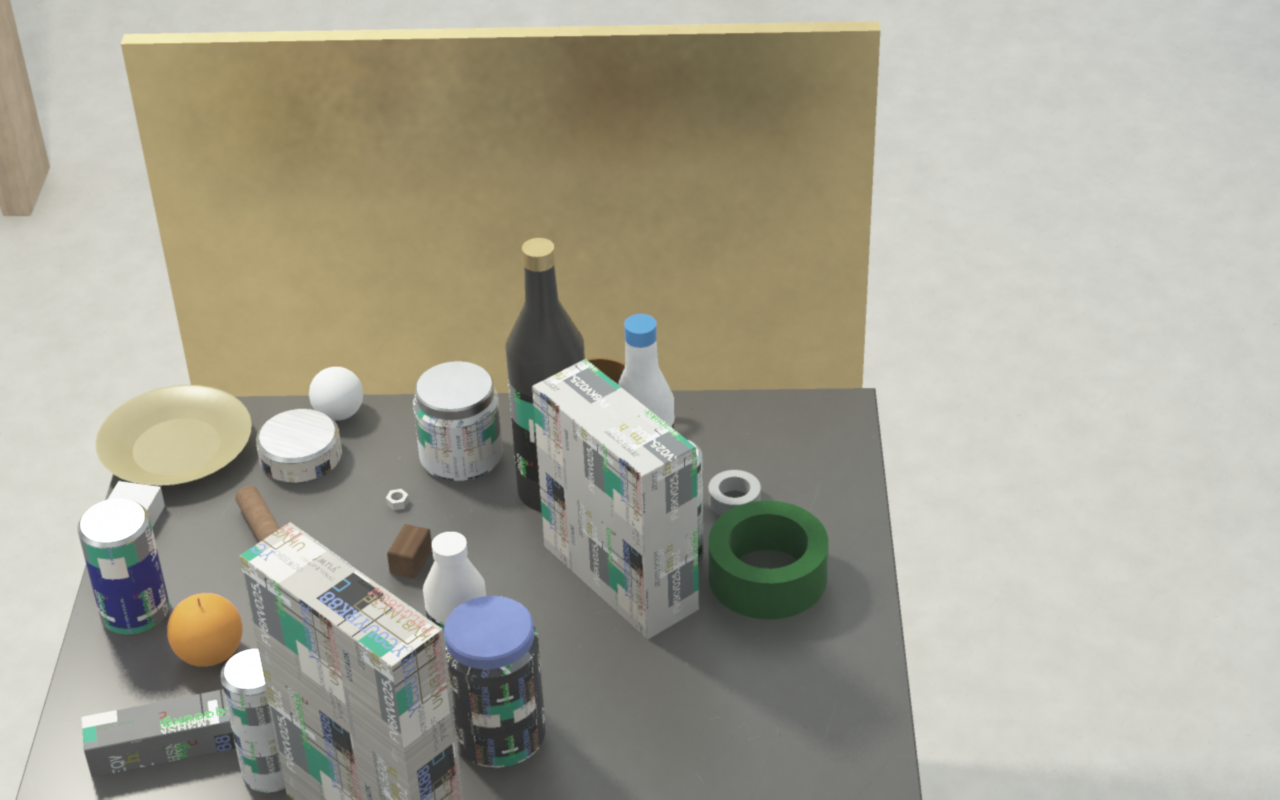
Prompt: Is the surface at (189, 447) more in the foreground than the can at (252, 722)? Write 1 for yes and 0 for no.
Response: 0

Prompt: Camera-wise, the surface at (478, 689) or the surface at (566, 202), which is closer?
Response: The surface at (478, 689)

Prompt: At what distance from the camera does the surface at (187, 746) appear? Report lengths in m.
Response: Roughly 1.93 metres

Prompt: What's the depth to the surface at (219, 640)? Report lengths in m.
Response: Roughly 1.99 metres

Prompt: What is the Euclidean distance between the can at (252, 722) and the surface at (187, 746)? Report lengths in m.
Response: Roughly 0.12 metres

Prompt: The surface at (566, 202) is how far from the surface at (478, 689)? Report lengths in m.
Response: Roughly 0.77 metres

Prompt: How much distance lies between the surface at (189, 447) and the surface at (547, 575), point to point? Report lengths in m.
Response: Roughly 0.43 metres

